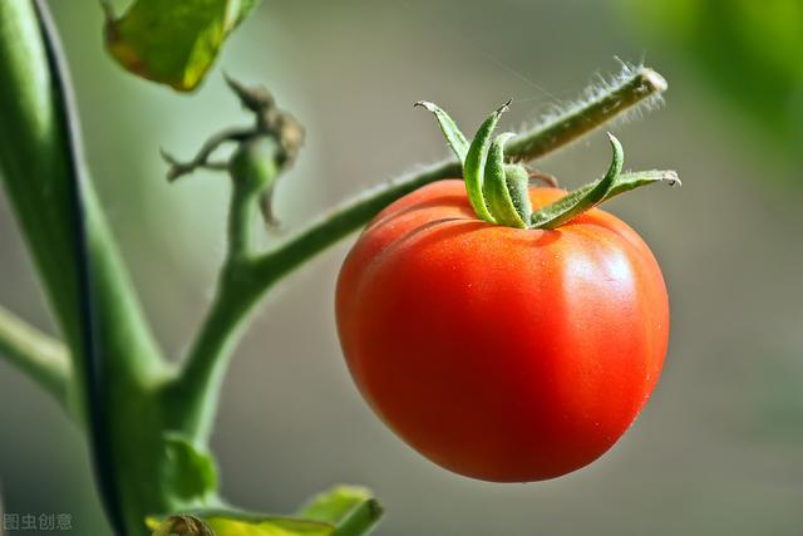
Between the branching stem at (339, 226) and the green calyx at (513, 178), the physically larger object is the branching stem.
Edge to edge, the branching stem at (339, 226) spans 0.6 centimeters.
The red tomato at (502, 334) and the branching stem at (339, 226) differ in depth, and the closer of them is the red tomato.
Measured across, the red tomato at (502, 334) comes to 6.1 centimeters.
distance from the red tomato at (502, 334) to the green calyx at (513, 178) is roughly 3.4 centimeters
